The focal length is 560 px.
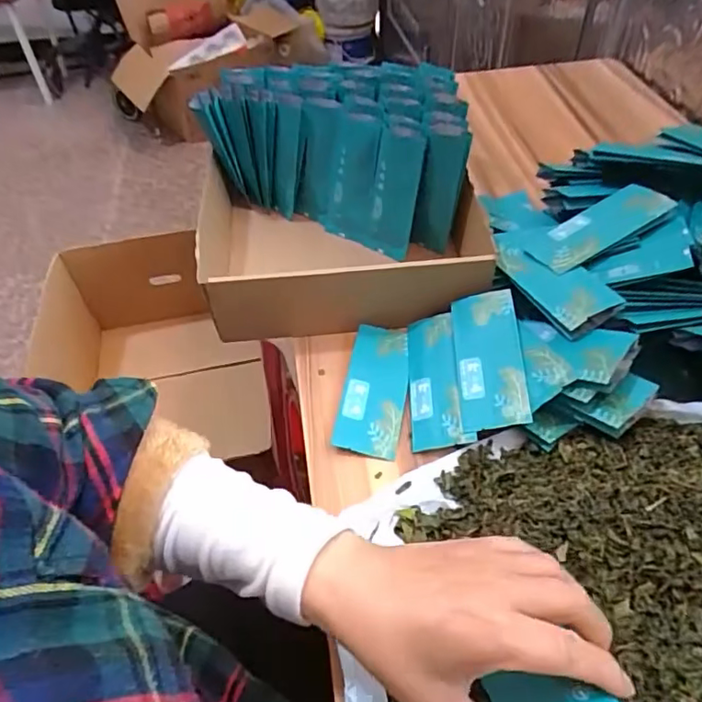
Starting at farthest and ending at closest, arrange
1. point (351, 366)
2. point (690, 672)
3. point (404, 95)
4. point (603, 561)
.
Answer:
1. point (404, 95)
2. point (351, 366)
3. point (603, 561)
4. point (690, 672)

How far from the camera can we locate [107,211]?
1935 millimetres

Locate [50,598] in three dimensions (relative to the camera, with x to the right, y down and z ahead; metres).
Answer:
(-0.106, 0.087, 0.195)

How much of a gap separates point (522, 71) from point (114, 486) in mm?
916

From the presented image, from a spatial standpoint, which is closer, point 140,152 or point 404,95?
point 404,95

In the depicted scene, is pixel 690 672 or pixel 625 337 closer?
pixel 690 672

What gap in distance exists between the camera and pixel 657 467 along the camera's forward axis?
384 mm

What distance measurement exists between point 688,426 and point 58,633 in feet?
1.440

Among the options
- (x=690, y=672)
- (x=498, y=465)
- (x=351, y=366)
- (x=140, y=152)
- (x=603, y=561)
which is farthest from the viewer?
(x=140, y=152)

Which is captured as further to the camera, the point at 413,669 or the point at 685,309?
the point at 685,309

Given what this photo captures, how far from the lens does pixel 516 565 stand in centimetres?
27.6

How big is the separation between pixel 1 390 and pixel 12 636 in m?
0.133

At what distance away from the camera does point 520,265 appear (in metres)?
0.523

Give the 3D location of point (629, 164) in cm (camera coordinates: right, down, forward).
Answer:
(28.6, -19.2, 57.0)

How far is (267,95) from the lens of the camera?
0.611m

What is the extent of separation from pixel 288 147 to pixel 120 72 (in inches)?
73.17

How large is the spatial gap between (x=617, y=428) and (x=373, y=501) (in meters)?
0.193

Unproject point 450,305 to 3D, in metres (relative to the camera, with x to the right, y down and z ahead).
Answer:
(0.095, -0.043, 0.527)

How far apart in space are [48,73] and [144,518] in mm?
2493

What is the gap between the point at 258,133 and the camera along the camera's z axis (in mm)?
612

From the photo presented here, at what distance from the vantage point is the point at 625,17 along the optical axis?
101.2cm

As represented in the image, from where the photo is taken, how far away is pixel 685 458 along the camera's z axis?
385 millimetres

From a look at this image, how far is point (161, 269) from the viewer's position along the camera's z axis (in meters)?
0.858
